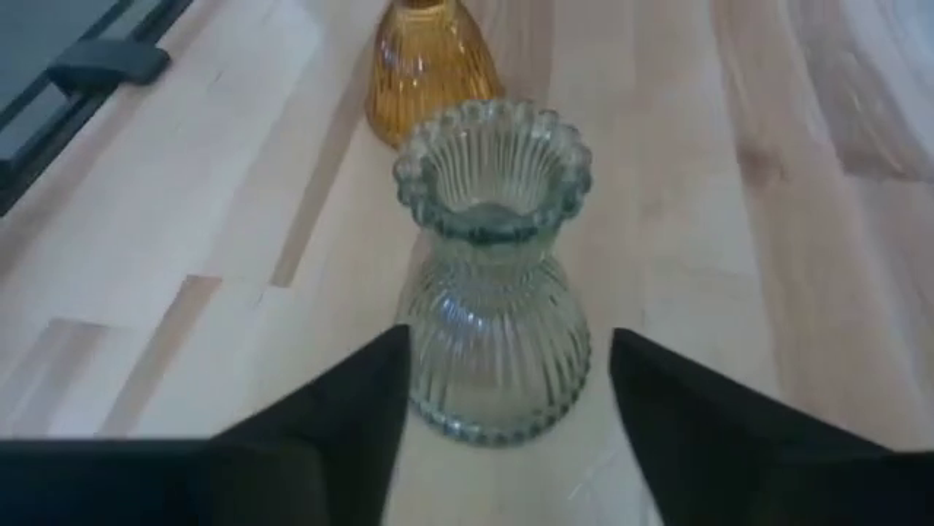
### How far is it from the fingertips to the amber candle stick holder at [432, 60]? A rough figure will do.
14 cm in a straight line.

